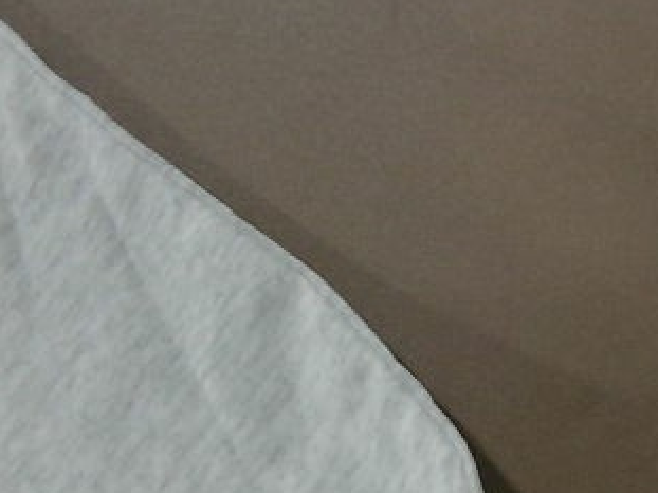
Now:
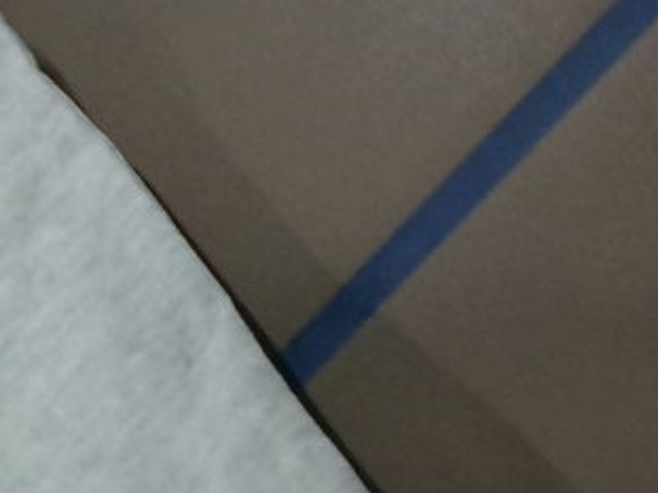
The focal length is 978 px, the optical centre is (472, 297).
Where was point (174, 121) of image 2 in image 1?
out of view
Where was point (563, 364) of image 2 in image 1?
out of view
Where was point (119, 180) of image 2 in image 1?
out of view
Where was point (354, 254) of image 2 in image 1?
out of view
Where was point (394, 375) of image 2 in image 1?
out of view
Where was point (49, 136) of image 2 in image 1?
out of view
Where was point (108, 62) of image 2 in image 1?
out of view
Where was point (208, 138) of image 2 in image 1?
out of view
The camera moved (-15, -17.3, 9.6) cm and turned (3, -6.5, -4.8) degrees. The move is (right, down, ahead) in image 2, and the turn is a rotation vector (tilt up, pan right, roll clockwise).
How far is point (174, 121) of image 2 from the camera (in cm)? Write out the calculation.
In image 1: out of view, so can't triangulate
Depth ≈ 24.5 cm
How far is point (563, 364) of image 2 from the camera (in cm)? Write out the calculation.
In image 1: out of view, so can't triangulate
Depth ≈ 20.3 cm
